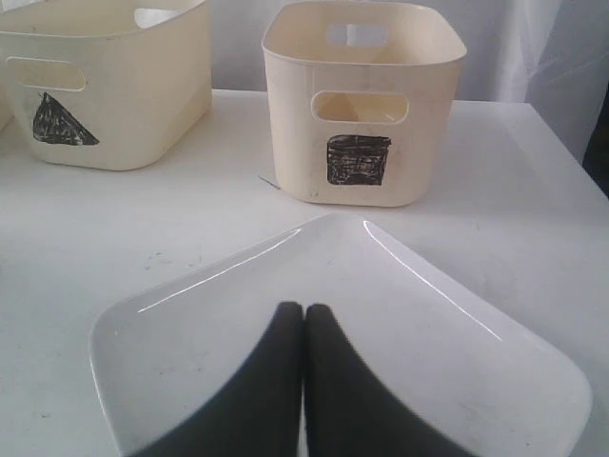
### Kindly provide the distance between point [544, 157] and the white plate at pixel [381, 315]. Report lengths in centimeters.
33.1cm

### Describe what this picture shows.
A dark gripper points over a shallow white tray on a pale table, with beige bins bearing black patches standing behind it.

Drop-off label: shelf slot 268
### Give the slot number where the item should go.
Slot 268

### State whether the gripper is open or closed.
The gripper looks closed.

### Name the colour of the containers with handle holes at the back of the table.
The containers are beige.

